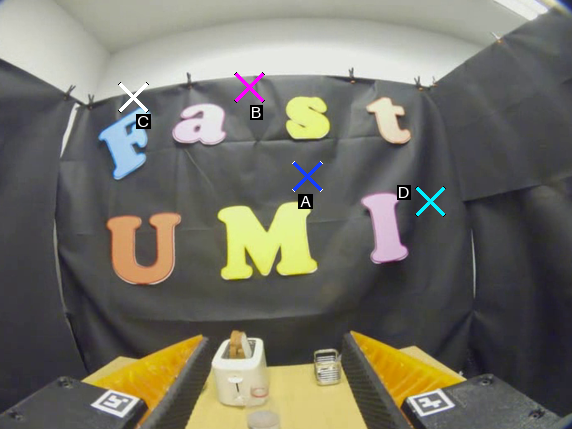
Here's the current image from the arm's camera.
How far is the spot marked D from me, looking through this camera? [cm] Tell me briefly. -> It's 100.6 cm away.
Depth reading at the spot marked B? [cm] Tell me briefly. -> Maybe 109.1 cm.
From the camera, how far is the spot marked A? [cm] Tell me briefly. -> It's 100.5 cm away.
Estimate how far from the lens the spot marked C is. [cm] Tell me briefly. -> About 107.9 cm.
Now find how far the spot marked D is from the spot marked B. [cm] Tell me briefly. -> I get 96.0 cm.
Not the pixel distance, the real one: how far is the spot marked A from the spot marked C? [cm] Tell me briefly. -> Looks like 98.0 cm.
